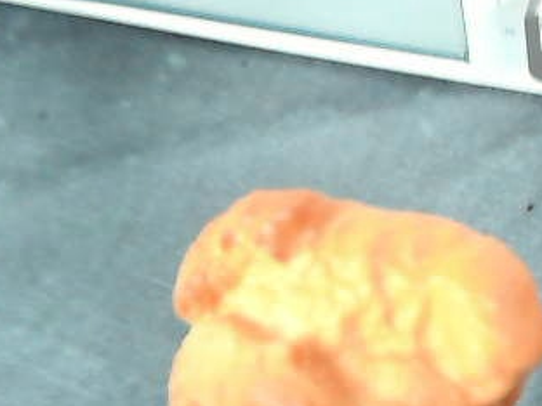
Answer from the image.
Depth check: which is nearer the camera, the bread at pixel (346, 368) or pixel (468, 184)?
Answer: The bread at pixel (346, 368).
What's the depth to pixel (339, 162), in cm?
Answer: 32.1 centimeters.
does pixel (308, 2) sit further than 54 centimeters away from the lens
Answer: No.
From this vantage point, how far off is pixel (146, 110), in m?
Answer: 0.364 meters.
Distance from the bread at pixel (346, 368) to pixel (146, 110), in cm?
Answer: 28.3 centimeters.
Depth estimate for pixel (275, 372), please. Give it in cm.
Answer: 9.4 centimeters.
